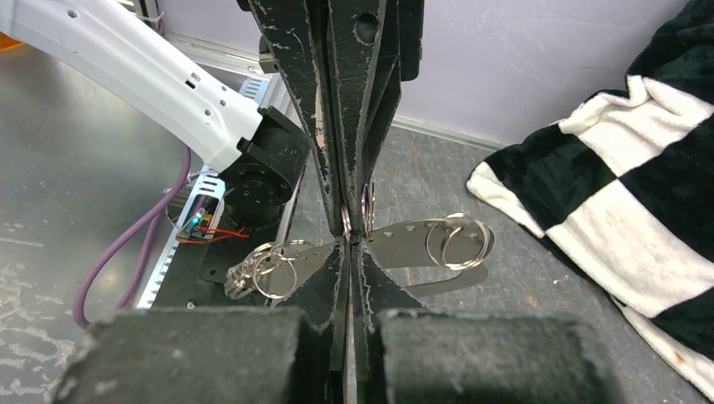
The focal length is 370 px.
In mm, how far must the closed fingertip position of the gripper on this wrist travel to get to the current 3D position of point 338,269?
45

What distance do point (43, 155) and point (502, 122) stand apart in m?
0.70

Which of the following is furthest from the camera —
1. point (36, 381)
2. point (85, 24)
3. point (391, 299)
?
point (36, 381)

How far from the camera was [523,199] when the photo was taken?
21.87 inches

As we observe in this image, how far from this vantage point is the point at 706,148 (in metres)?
0.40

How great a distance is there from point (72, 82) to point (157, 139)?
0.516 feet

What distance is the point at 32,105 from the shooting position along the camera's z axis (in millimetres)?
472

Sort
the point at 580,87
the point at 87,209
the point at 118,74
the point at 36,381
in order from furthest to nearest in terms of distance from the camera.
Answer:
1. the point at 580,87
2. the point at 87,209
3. the point at 36,381
4. the point at 118,74

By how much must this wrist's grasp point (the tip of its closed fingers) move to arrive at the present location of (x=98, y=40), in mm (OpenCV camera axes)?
(-188, -137, 117)

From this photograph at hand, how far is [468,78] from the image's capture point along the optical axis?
2.036 feet

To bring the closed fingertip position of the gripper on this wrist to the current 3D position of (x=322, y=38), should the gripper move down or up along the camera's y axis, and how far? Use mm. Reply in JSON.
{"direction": "up", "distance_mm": 72}

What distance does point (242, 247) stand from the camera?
424mm

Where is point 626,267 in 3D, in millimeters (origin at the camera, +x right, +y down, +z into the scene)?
(352, 83, 467)

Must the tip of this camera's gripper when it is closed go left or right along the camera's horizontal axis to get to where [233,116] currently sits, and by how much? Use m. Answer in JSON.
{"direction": "left", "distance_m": 0.108}

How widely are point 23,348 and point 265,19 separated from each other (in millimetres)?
394

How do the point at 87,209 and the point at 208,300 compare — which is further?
the point at 87,209

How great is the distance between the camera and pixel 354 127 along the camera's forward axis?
132mm

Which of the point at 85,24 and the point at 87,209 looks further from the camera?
the point at 87,209

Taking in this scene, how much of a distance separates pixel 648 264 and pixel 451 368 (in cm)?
55.5

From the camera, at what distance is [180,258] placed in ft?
1.32

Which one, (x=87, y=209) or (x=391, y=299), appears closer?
(x=391, y=299)

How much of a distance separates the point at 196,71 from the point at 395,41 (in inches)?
9.34

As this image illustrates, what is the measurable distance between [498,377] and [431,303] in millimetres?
442

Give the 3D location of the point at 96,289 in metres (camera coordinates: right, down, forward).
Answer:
(-0.265, 0.089, 0.369)

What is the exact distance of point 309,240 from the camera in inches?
18.07

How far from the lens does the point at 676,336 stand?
47.3 centimetres

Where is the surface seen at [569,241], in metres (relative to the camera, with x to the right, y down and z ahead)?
(0.304, 0.054, 0.513)
